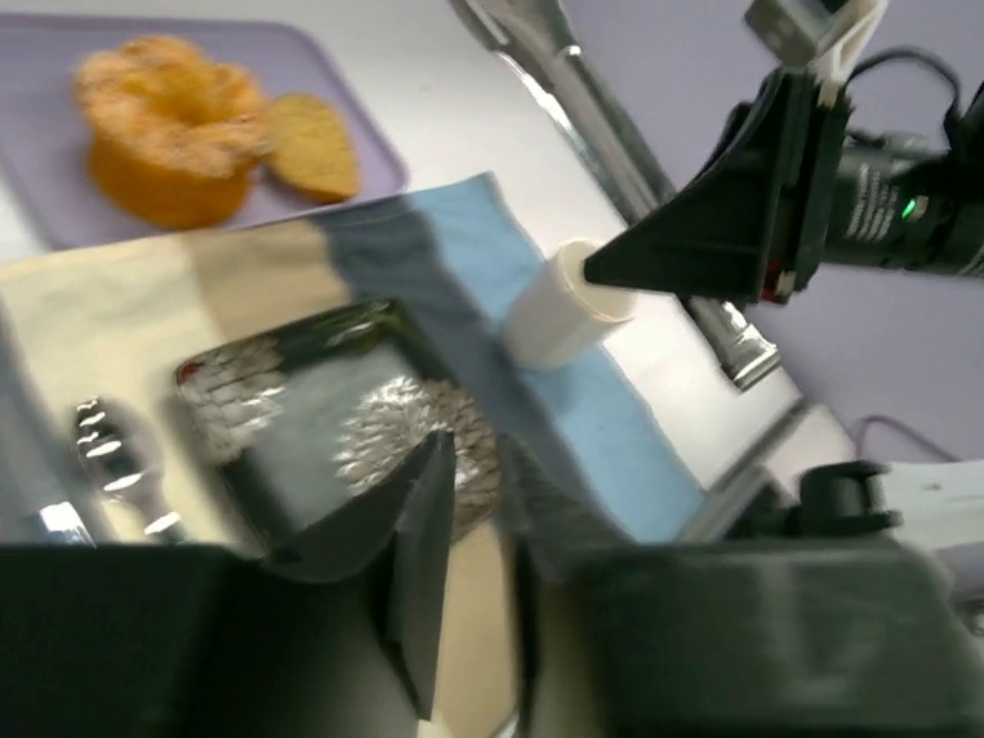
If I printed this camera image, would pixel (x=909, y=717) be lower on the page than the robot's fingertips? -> Yes
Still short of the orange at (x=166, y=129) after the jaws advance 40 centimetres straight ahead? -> No
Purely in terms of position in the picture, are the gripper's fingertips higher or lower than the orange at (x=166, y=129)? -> Lower
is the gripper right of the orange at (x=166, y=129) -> Yes
